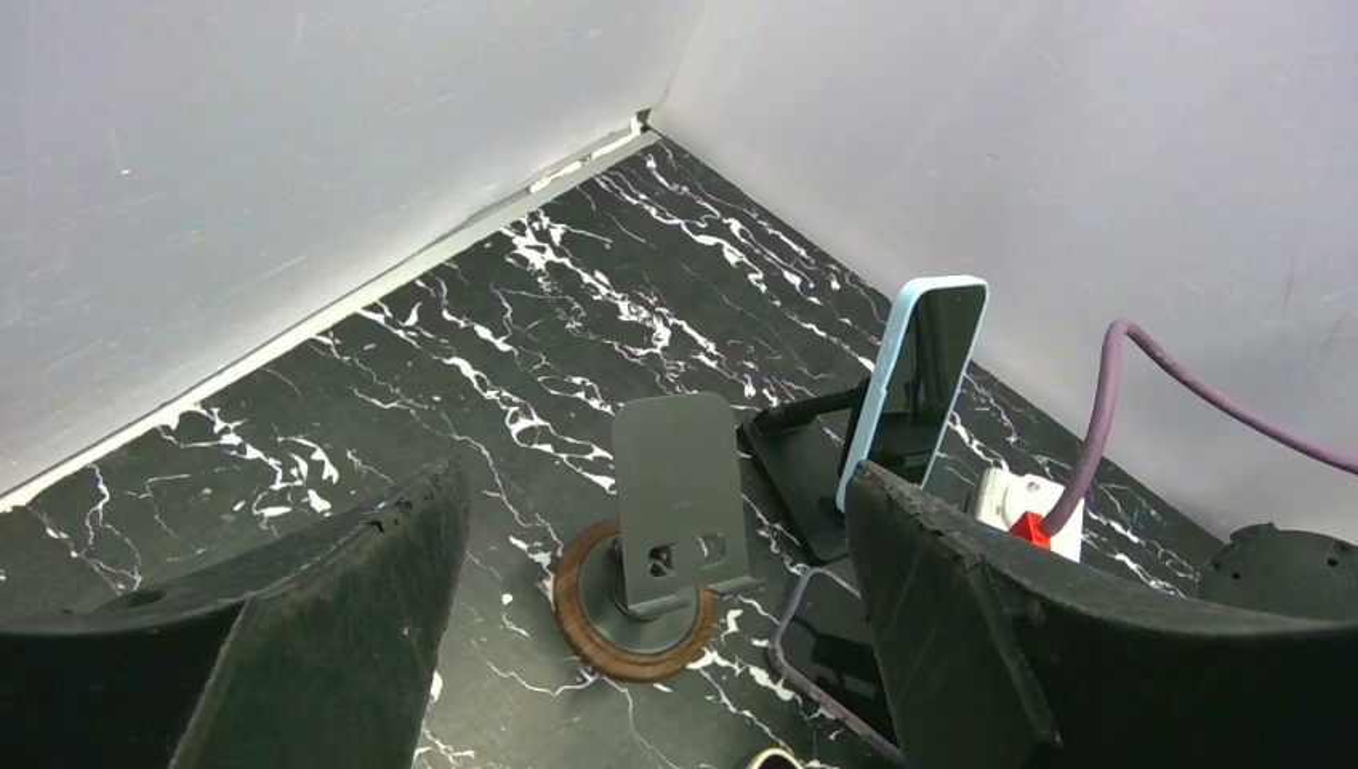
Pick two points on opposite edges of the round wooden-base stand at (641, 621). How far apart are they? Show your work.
Real span ≈ 9.1 cm
Opposite edges: (559, 560), (693, 660)
Span in pixels = sqrt((693 - 559)^2 + (660 - 560)^2) = 167 px
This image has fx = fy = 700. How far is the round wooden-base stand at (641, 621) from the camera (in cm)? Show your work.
Depth = focal length * real span / span in pixels = 700 * 9.1 / 167 = 38.1 cm
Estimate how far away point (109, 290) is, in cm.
31.3
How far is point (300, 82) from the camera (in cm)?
33.6
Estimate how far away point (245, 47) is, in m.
0.300
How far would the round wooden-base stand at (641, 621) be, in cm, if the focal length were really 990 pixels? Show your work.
Depth = focal length * real span / span in pixels = 990 * 9.1 / 167 = 53.9 cm
